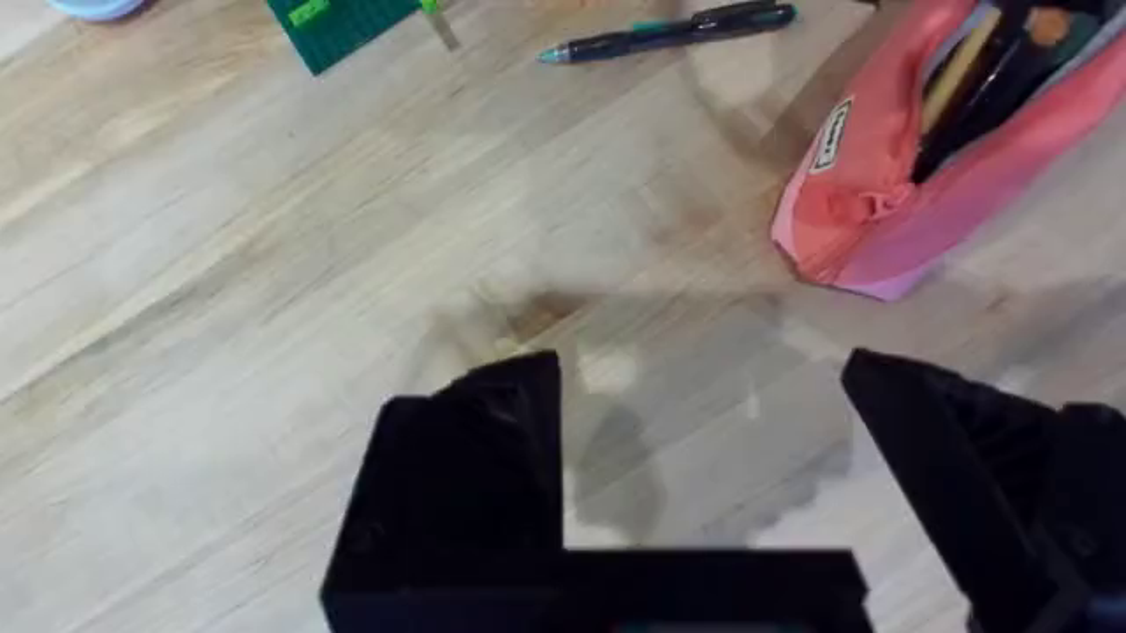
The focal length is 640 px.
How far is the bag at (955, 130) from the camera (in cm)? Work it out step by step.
Physical size ≈ 9.1 cm
Edges: (880, 46), (1012, 194)
Apparent size = √((1012 − 880)² + (194 − 46)²) = 198 px
Depth = focal length × physical size / apparent size = 640 × 9.1 / 198 = 29.4 cm
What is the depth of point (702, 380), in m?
0.357
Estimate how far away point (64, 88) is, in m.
0.389
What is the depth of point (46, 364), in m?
0.379
